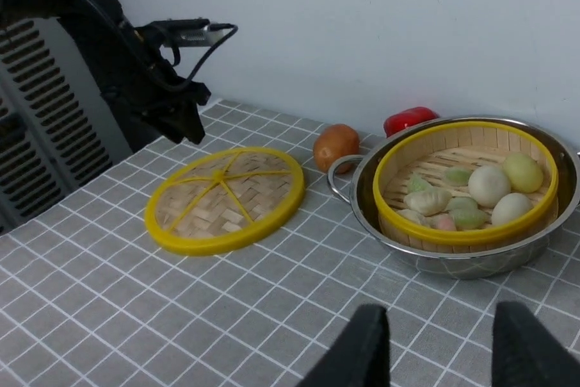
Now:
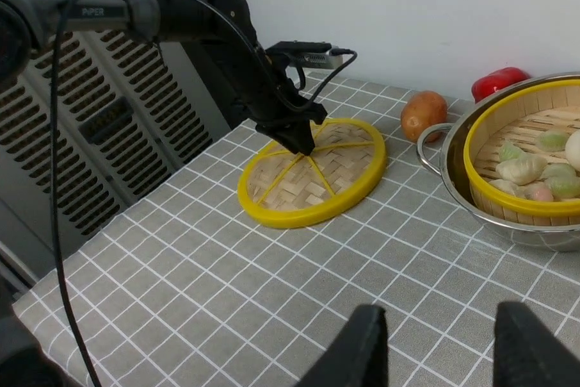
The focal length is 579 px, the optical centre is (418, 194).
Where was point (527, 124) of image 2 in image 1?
[434, 160]
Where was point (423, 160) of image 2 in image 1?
[334, 189]
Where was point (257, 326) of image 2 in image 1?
[151, 352]
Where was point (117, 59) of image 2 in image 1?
[13, 73]
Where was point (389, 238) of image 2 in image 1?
[296, 264]
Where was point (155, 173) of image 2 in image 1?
[47, 195]
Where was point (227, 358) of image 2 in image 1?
[117, 385]
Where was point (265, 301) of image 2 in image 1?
[161, 327]
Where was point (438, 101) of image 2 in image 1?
[350, 134]
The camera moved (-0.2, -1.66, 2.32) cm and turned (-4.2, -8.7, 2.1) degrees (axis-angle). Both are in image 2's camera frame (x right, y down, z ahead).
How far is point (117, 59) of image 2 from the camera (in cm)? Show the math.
Same point in image 1: (13, 73)
Lens distortion: small
With the camera's turn undone = (13, 73) rotated by (4.2, 8.7, -2.1) degrees = (123, 53)
Shift in x = 123 - 117 = 6 px, too small to triangulate
Depth by eye ~ 101.2 cm
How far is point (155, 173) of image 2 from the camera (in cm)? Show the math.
Same point in image 1: (47, 195)
Lens distortion: small
With the camera's turn undone = (47, 195) rotated by (4.2, 8.7, -2.1) degrees = (160, 165)
Shift in y = 165 - 173 = -8 px, too small to triangulate
Depth by eye ~ 111.6 cm
